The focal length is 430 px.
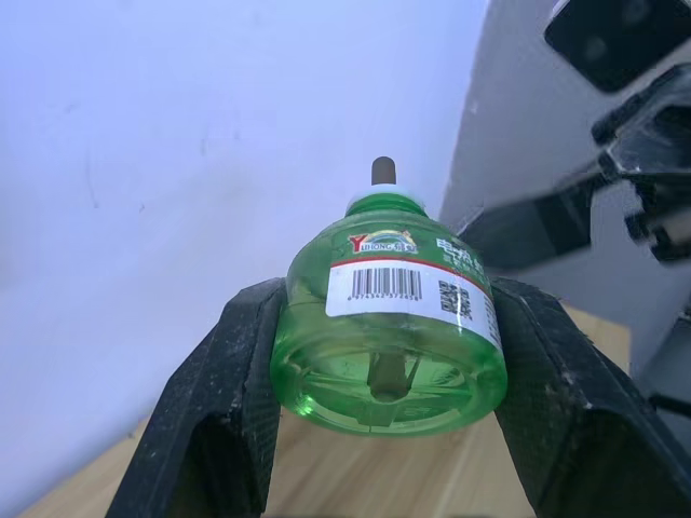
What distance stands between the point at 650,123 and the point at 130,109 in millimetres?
252

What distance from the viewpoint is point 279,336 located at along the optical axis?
7.5cm

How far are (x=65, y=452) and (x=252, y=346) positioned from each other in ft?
1.004

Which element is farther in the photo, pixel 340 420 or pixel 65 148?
pixel 65 148

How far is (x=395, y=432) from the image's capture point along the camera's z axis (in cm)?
8.7

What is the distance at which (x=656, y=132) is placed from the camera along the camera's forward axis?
11.4cm

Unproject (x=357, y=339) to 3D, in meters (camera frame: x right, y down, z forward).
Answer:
(0.002, 0.013, 0.067)

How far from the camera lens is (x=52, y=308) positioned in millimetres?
248

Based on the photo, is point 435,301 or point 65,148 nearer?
point 435,301

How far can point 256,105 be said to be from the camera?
33.4cm

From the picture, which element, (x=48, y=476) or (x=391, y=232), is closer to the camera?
(x=391, y=232)

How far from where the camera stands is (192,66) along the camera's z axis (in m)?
0.274

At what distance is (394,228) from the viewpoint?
0.080 m

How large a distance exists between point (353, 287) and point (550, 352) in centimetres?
3.2

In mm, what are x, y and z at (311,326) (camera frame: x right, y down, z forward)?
(-5, 12, 70)

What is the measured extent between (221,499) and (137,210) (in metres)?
0.248

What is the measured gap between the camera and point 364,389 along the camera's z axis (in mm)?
77

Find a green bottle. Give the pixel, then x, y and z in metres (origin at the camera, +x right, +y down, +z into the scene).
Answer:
(391, 328), at (0.007, 0.011, 0.065)
